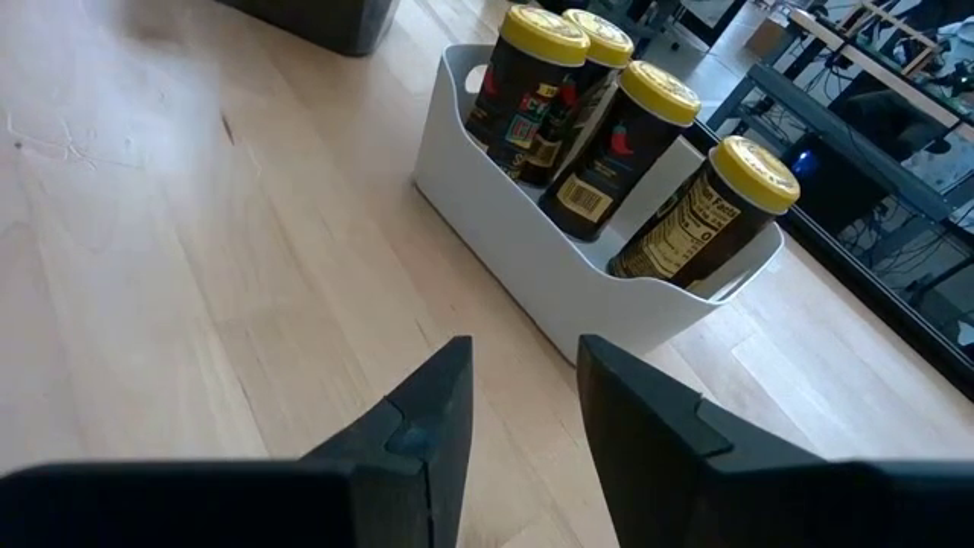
The distance from the gripper fingertips to the yellow-jar tray at (502, 213) is what in cm? Round it.
Answer:
approx 16 cm
